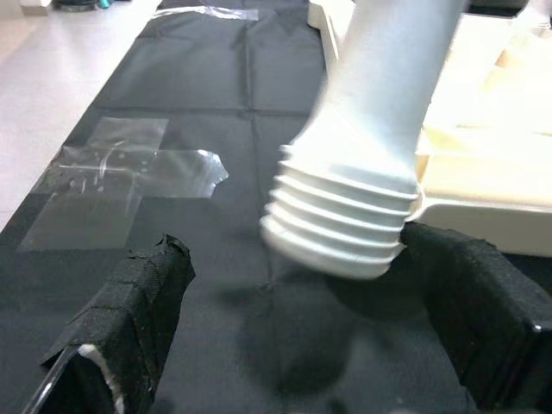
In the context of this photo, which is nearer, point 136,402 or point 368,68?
point 136,402

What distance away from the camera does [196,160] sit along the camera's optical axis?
0.895 feet

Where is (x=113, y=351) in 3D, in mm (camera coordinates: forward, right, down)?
(61, -29, 25)

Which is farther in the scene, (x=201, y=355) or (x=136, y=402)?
(x=201, y=355)

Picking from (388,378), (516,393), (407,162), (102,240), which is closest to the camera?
(516,393)

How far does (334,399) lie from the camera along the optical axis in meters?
0.152

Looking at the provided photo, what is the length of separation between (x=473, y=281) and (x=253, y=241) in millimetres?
156

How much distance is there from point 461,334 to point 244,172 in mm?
210

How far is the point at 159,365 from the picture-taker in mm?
78

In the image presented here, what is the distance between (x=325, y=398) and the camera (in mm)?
153

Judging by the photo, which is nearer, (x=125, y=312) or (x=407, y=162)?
(x=125, y=312)

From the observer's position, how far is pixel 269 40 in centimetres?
48.9

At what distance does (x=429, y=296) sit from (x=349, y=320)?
9.9 centimetres

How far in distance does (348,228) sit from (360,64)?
0.057 metres

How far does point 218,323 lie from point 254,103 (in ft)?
0.792

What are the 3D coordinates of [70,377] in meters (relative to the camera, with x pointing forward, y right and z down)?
(0.055, -0.033, 0.027)

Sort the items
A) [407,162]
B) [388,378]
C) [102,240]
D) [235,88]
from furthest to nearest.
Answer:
[235,88]
[102,240]
[388,378]
[407,162]

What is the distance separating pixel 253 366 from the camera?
0.160 meters

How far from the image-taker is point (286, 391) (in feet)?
0.503

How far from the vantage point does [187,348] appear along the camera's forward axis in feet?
0.536

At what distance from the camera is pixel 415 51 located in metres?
0.112

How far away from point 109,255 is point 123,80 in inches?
9.64

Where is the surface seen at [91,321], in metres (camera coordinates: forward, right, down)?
(0.062, -0.034, 0.020)
